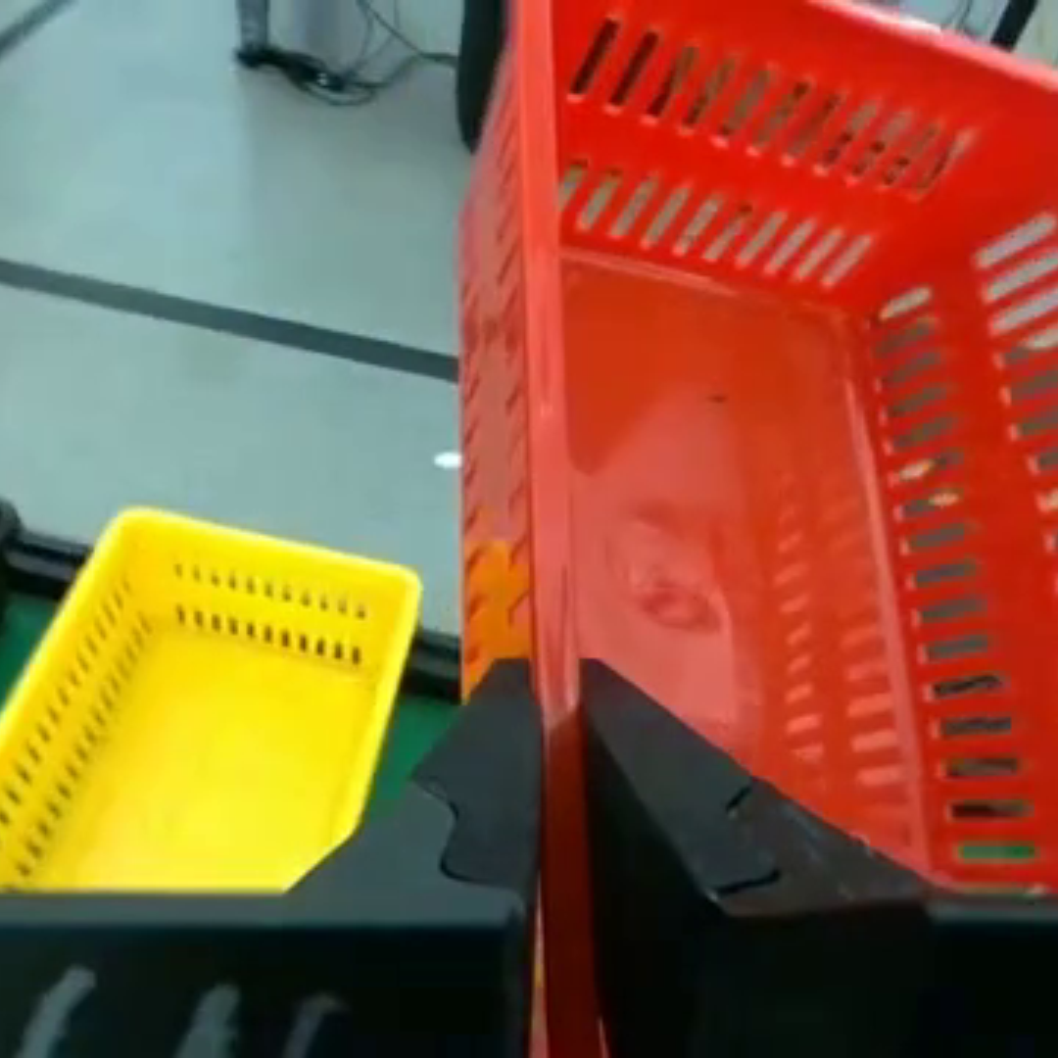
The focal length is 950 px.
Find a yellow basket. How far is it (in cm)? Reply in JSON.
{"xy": [168, 774], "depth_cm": 34.1}
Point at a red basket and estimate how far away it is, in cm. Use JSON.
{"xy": [847, 498], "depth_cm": 18.2}
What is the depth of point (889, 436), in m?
0.187
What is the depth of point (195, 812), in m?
0.334
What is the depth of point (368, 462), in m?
1.561
